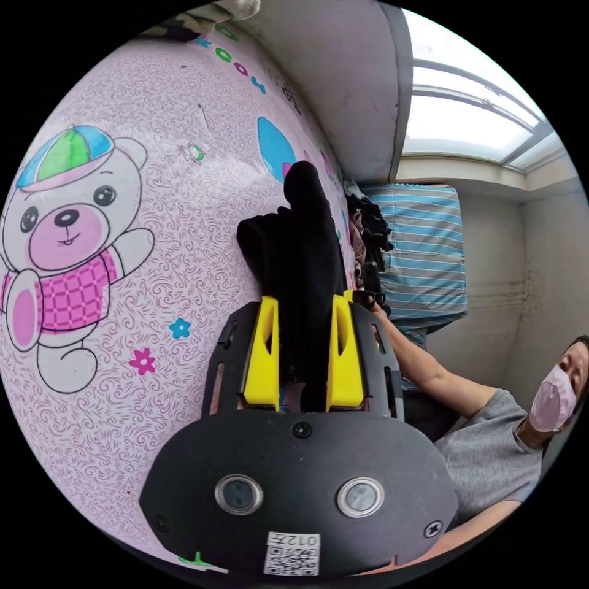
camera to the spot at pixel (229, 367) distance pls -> Seen from the camera, the spot at pixel (229, 367) lies at a depth of 7.2 cm.
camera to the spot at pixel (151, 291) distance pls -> Seen from the camera, the spot at pixel (151, 291) lies at a depth of 9.1 cm.
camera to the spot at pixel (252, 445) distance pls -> Seen from the camera, the spot at pixel (252, 445) lies at a depth of 4.2 cm.
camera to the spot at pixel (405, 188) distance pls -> Seen from the camera, the spot at pixel (405, 188) lies at a depth of 127.7 cm.
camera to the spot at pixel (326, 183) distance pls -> Seen from the camera, the spot at pixel (326, 183) lies at a depth of 58.9 cm.
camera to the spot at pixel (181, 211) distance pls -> Seen from the camera, the spot at pixel (181, 211) lies at a depth of 10.9 cm.
